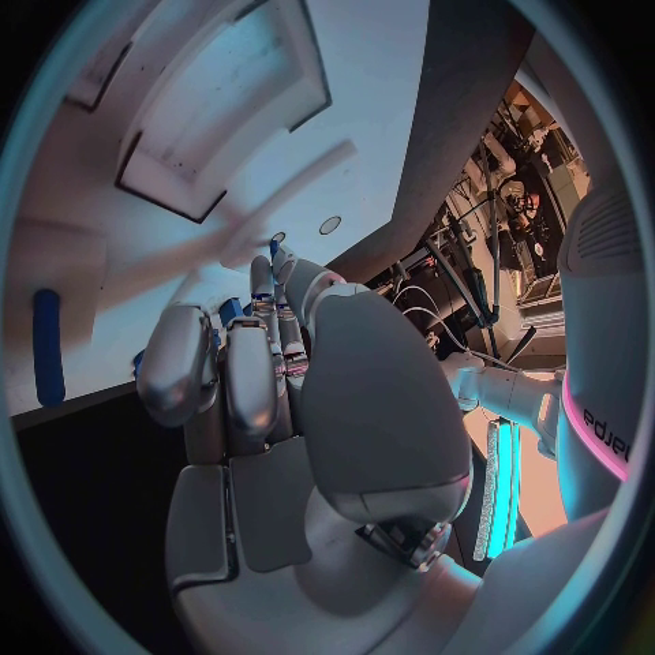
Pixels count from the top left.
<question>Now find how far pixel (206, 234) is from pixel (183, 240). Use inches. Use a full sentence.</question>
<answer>Pixel (206, 234) lies at a distance from pixel (183, 240) of about 0.6 inches.</answer>
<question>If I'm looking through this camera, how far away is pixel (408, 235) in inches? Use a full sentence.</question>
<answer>From the viewpoint of this photo, pixel (408, 235) is 15.6 inches away.</answer>
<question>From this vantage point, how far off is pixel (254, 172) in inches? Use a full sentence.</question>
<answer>The estimated depth of pixel (254, 172) from the camera is 3.1 inches.</answer>
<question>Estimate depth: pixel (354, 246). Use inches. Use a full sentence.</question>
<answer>The distance between the lens and pixel (354, 246) is 10.9 inches.</answer>
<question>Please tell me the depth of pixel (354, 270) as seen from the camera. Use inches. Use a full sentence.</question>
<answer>The camera depth at pixel (354, 270) is 16.3 inches.</answer>
